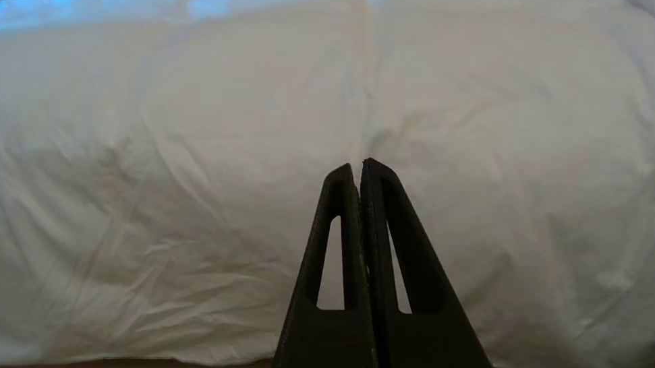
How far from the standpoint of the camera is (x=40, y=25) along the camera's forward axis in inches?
28.51

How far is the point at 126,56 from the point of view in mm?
619

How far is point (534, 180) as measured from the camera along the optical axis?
48.7 centimetres

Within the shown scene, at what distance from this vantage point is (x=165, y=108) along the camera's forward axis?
550mm

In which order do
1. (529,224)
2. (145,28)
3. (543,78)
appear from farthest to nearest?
(145,28)
(543,78)
(529,224)

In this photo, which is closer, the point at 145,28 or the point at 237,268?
the point at 237,268

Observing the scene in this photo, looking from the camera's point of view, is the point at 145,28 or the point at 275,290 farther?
the point at 145,28

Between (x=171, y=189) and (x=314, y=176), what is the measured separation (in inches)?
6.93

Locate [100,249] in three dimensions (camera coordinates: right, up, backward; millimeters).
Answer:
(-298, -86, -573)

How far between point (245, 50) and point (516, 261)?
440mm

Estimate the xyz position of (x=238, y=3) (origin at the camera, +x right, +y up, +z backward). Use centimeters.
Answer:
(-15.8, 32.1, -79.2)

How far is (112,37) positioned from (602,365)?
83.3cm

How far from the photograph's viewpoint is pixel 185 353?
25.72 inches

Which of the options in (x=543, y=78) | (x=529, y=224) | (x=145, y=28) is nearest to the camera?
(x=529, y=224)

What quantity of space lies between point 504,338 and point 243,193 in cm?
38.2

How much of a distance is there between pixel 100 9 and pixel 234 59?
1.194 ft

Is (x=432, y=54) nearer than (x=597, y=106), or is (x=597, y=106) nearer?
(x=597, y=106)

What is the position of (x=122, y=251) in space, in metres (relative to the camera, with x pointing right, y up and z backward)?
(-0.270, -0.089, -0.576)

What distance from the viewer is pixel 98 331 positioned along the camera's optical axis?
610 mm

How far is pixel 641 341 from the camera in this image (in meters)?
0.556

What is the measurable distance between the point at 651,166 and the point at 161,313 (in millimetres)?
628

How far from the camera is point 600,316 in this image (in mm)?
541

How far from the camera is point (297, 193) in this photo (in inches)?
20.13
